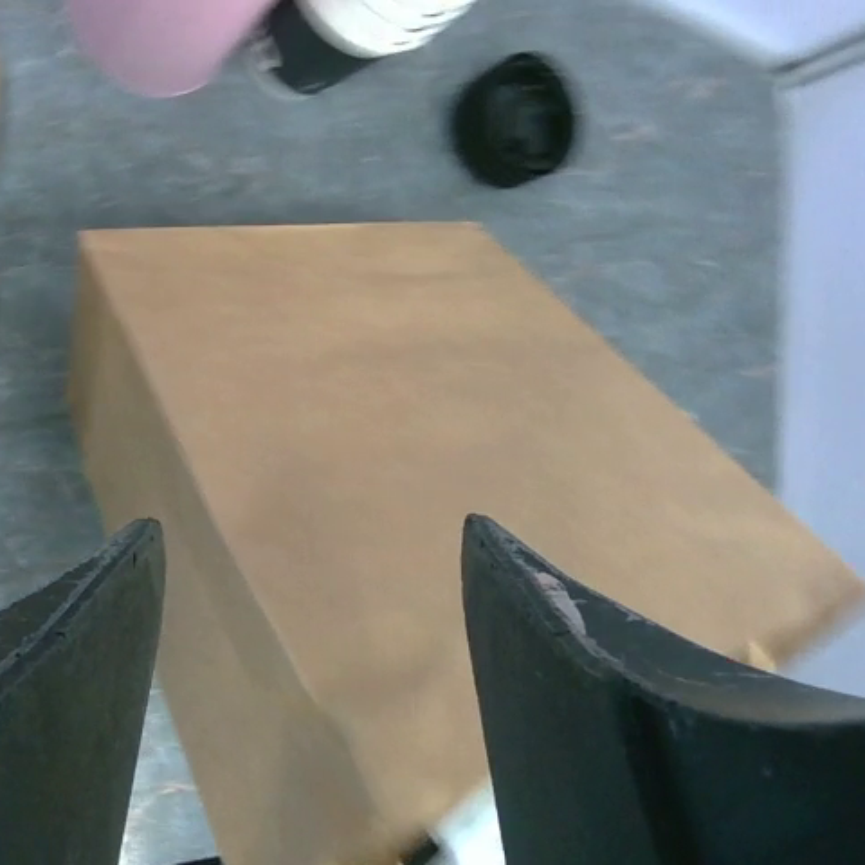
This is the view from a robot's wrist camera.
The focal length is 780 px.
In the approach direction, what's the distance between the fingertips and the brown paper bag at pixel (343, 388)?
(A) 28.1 cm
(B) 15.4 cm
-> B
How far should you strafe to line up with the brown paper bag?
-> right by 1.3 cm
